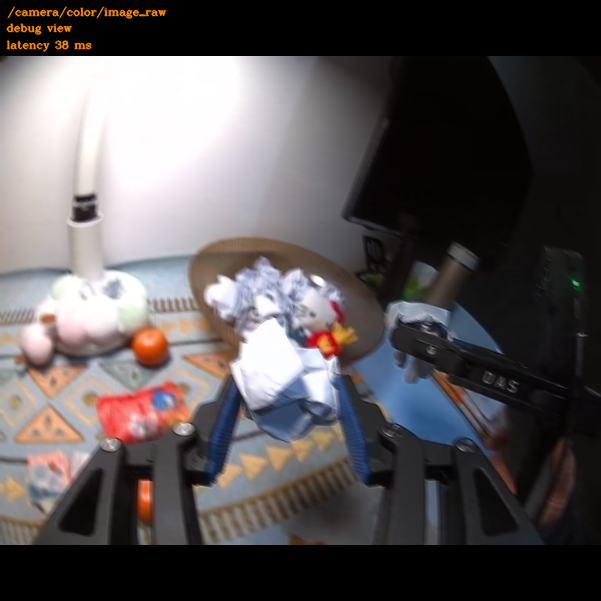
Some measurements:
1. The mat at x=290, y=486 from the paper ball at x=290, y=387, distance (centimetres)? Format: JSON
{"estimate_cm": 15.5}
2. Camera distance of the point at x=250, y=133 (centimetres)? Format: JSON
{"estimate_cm": 31.6}
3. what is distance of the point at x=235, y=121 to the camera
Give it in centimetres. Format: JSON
{"estimate_cm": 29.5}
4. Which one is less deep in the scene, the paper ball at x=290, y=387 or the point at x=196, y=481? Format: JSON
{"estimate": "point at x=196, y=481"}
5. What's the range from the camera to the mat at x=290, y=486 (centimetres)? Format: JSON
{"estimate_cm": 18.4}
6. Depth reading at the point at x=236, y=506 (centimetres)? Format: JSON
{"estimate_cm": 15.4}
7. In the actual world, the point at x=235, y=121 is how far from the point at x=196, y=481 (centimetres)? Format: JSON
{"estimate_cm": 39.9}
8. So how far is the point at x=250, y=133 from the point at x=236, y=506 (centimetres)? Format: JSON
{"estimate_cm": 45.0}
